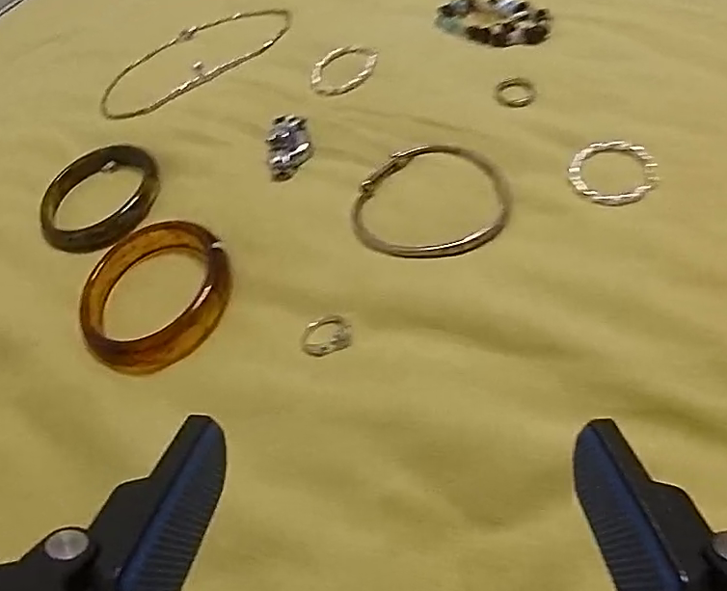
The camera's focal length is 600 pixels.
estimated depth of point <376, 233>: 0.25 meters
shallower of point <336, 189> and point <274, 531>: point <274, 531>
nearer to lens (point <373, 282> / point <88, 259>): point <373, 282>
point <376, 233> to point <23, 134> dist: 0.30 meters
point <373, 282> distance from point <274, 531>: 0.10 meters
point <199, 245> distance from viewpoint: 0.26 meters
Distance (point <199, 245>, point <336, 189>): 0.07 meters
